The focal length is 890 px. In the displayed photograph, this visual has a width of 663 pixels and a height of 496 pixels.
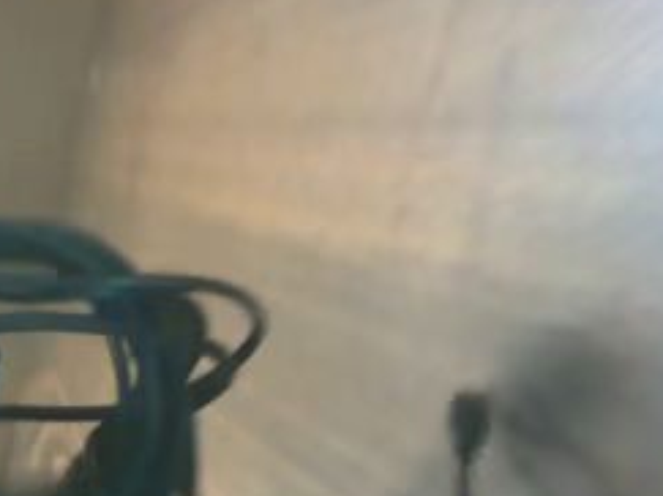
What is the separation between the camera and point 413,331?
30.1cm

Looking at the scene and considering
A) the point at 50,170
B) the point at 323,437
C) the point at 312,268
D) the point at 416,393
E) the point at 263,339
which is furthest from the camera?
the point at 50,170

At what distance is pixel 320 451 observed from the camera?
33.5 centimetres

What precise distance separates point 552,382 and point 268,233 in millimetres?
195

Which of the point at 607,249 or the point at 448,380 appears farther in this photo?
the point at 448,380

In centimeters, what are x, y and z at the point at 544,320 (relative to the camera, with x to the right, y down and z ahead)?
(5.4, 1.9, 25.1)

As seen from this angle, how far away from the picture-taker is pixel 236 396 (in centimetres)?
40.9

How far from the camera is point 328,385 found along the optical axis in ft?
1.117

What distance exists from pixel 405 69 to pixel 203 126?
20.9 cm

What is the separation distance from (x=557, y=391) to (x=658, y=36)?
0.090 metres

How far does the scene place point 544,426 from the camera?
0.243 m

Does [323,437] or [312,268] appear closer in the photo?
[323,437]

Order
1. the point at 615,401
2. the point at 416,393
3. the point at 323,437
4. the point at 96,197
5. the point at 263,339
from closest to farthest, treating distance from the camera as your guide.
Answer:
the point at 615,401 < the point at 416,393 < the point at 323,437 < the point at 263,339 < the point at 96,197

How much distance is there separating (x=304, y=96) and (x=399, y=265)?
0.405ft

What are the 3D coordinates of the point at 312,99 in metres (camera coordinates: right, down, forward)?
(-0.010, -0.065, 0.400)

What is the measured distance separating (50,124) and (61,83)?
0.042 metres

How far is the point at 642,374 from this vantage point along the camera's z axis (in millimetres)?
220

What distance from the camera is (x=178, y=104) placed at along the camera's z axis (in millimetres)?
571

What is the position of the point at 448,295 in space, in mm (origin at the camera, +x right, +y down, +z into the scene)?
(35, 15, 289)

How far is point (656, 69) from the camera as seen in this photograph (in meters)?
0.237

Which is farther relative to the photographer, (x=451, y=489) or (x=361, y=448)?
(x=361, y=448)

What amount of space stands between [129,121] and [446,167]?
17.00 inches

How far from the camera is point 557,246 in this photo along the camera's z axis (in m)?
0.253
